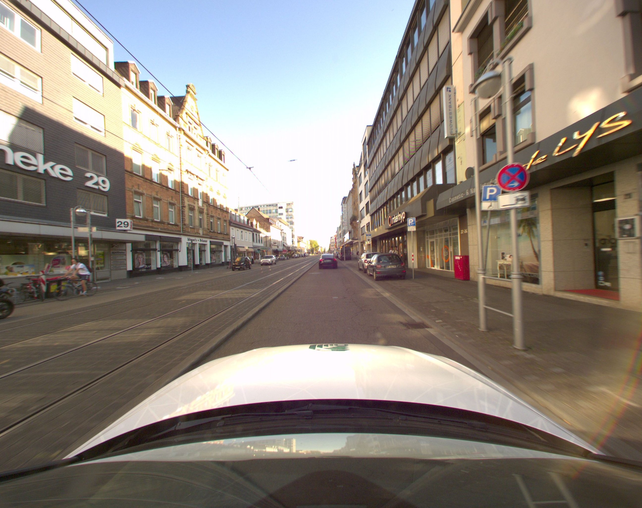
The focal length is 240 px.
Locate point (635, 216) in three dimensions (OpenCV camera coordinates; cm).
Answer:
(625, -72, 485)

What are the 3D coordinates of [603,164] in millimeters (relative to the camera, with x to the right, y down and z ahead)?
(6166, -1934, 5326)

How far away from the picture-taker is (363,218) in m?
41.2

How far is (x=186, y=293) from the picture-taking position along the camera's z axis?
33.2ft

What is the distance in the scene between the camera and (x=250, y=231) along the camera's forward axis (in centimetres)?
5225

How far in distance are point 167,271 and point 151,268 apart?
1.58m

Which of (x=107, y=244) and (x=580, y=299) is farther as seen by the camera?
(x=107, y=244)

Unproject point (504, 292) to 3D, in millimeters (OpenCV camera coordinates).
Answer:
(5692, 1240, 7642)

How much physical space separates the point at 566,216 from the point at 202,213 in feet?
114

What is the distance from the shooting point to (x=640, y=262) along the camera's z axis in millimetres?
4839

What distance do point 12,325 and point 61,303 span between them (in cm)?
495

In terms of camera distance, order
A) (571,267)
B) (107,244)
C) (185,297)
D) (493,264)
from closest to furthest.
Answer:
(571,267), (185,297), (493,264), (107,244)

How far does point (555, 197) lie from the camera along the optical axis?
6745 millimetres

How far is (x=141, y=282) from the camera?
680 inches

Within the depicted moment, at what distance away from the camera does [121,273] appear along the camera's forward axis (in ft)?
63.5

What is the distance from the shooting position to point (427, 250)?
62.7 feet

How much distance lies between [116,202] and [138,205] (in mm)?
2889

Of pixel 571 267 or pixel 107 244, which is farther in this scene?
pixel 107 244

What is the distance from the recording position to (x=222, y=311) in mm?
6467

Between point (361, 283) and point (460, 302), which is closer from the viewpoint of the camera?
point (460, 302)

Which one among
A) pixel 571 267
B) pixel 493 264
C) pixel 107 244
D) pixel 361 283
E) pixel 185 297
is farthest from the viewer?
pixel 107 244

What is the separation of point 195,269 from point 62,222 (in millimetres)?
15272

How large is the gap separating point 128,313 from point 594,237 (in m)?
13.1
